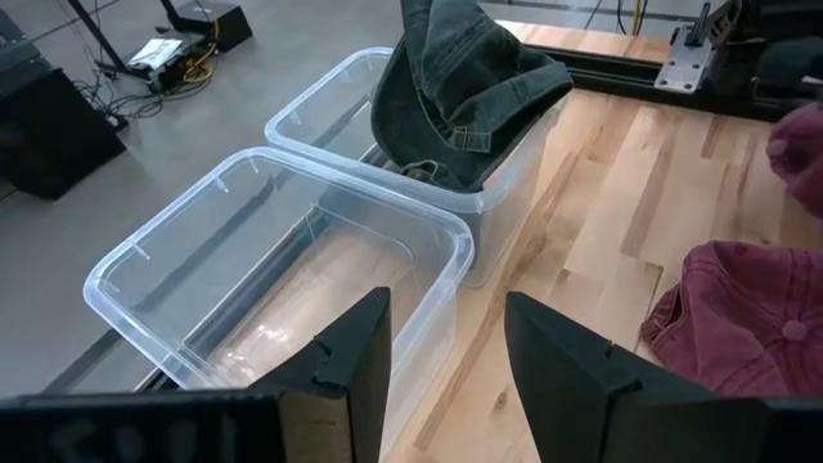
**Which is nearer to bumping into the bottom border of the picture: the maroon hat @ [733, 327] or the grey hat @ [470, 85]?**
The maroon hat.

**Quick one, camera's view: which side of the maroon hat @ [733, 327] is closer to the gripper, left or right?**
Left.

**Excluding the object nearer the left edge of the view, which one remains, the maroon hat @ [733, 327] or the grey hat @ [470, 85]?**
The maroon hat.

